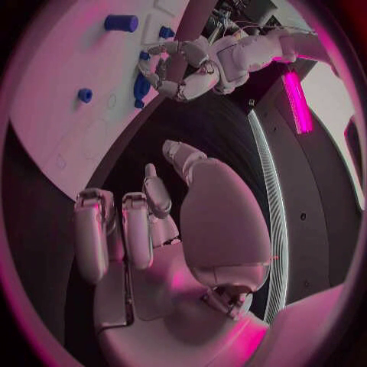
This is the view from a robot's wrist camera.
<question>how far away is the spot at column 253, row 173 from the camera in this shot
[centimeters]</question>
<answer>~124.0 cm</answer>
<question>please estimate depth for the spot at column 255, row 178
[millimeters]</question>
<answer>~1209 mm</answer>
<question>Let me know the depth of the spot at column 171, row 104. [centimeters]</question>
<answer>~102.1 cm</answer>
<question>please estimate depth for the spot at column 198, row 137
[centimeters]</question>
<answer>~99.2 cm</answer>
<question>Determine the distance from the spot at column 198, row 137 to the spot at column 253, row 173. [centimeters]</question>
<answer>~91.4 cm</answer>
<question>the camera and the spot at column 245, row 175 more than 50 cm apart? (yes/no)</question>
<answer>Yes</answer>
